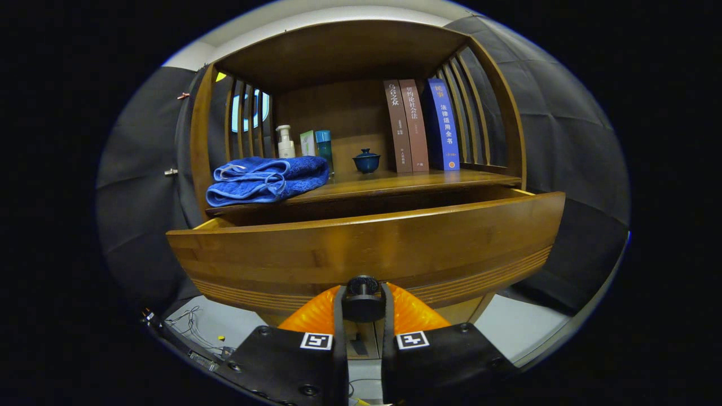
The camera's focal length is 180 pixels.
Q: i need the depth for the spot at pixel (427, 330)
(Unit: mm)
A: 65
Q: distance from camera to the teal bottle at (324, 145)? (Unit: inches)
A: 16.9
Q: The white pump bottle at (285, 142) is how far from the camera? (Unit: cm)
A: 41.9
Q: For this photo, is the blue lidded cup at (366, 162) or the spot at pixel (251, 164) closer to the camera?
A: spot at pixel (251, 164)
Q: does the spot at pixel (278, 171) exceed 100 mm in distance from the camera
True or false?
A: True.
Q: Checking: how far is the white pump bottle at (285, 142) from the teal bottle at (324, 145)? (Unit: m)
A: 0.107
